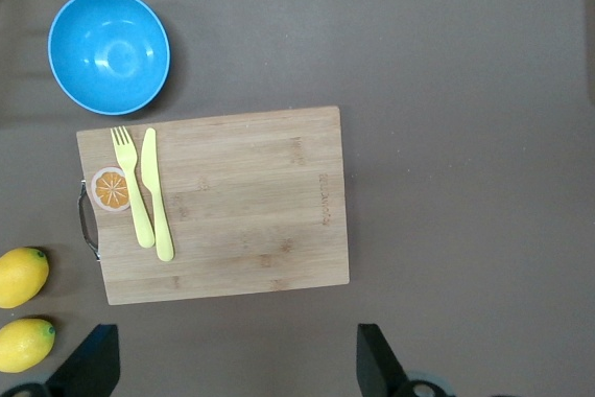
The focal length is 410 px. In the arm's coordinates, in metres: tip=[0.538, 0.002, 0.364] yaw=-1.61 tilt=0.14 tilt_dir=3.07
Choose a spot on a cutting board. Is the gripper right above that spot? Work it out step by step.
Cutting board: pixel (253, 181)
Spot straight below the gripper: (257, 165)
Error right in the image: about -0.006 m
Error up in the image: about -0.020 m
Image right, in the arm's axes = (cos(yaw), sin(yaw)) = (cos(-1.61), sin(-1.61)) = (-0.039, -0.999)
Image up, in the arm's axes = (-sin(yaw), cos(yaw)) = (0.999, -0.039)
Move = error right * image right + error up * image up = -0.006 * (-0.039, -0.999) + (-0.020) * (0.999, -0.039) = (-0.020, 0.007) m
New position = tip + move = (0.538, 0.002) + (-0.020, 0.007) = (0.518, 0.009) m
Length of the move = sqrt((-0.020)^2 + 0.007^2) = 0.021 m
Lined up (within 0.02 m)? 0.021 >= 0.02, so no
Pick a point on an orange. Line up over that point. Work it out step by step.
Orange: pixel (109, 181)
Spot straight below the gripper: (257, 165)
Error right in the image: about -0.188 m
Error up in the image: about -0.015 m
Image right, in the arm's axes = (cos(yaw), sin(yaw)) = (cos(-1.61), sin(-1.61)) = (-0.039, -0.999)
Image up, in the arm's axes = (-sin(yaw), cos(yaw)) = (0.999, -0.039)
Move = error right * image right + error up * image up = -0.188 * (-0.039, -0.999) + (-0.015) * (0.999, -0.039) = (-0.008, 0.188) m
New position = tip + move = (0.538, 0.002) + (-0.008, 0.188) = (0.530, 0.190) m
Length of the move = sqrt((-0.008)^2 + 0.188^2) = 0.188 m
Lined up to begin with (within 0.02 m)? 0.188 >= 0.02, so no
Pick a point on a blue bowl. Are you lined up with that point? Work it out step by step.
Blue bowl: pixel (109, 50)
Spot straight below the gripper: (257, 165)
Error right in the image: about -0.175 m
Error up in the image: about 0.143 m
Image right, in the arm's axes = (cos(yaw), sin(yaw)) = (cos(-1.61), sin(-1.61)) = (-0.039, -0.999)
Image up, in the arm's axes = (-sin(yaw), cos(yaw)) = (0.999, -0.039)
Move = error right * image right + error up * image up = -0.175 * (-0.039, -0.999) + 0.143 * (0.999, -0.039) = (0.150, 0.169) m
New position = tip + move = (0.538, 0.002) + (0.150, 0.169) = (0.688, 0.171) m
Length of the move = sqrt(0.150^2 + 0.169^2) = 0.226 m
Lined up (within 0.02 m)? 0.226 >= 0.02, so no
